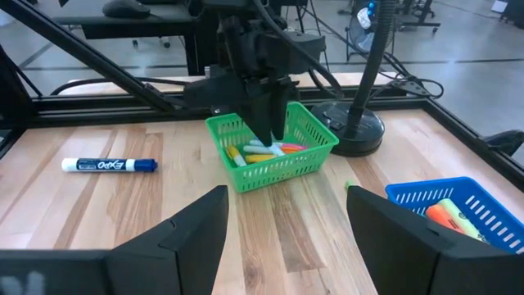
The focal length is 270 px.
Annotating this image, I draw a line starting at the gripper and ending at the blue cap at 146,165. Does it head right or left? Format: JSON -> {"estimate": "left"}
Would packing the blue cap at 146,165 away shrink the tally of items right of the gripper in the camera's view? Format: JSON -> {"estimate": "no"}
